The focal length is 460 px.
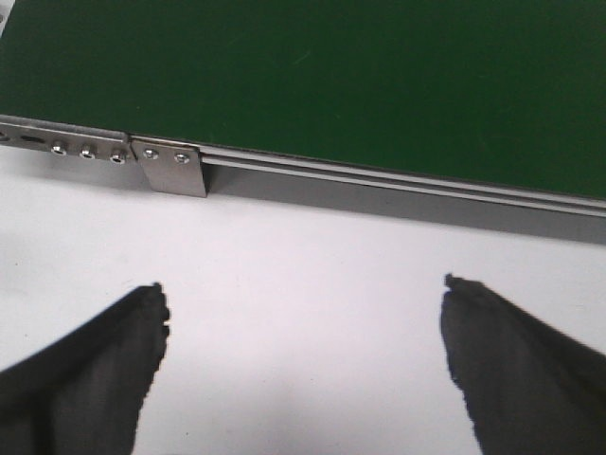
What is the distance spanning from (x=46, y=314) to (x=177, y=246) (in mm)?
80

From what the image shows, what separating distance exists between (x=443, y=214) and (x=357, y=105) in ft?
0.355

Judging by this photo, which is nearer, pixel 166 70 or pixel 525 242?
pixel 166 70

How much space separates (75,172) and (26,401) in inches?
10.17

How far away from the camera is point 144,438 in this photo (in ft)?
0.827

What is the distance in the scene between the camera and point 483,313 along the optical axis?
97 millimetres

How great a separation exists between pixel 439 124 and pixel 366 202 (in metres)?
0.078

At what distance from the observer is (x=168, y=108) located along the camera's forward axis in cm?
24.0

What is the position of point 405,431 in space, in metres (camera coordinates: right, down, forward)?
(0.059, 0.129, 0.269)

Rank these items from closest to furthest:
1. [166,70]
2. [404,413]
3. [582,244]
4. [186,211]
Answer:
[166,70] < [404,413] < [186,211] < [582,244]

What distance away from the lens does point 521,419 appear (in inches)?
3.30

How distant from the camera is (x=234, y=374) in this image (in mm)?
268

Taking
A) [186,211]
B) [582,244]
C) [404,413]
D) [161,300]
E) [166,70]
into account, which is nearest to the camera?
[161,300]

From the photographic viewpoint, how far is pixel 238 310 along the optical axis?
0.917ft

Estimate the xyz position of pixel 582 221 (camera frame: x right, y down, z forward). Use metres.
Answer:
(0.193, 0.010, 0.324)

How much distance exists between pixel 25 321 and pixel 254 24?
0.692 ft

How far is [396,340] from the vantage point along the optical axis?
284mm

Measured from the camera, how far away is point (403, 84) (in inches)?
10.26

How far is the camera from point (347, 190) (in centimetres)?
31.3

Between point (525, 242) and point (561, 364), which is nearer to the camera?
point (561, 364)

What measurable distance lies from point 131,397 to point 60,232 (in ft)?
0.717

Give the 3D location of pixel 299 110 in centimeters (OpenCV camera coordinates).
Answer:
(-0.2, -5.1, 24.8)
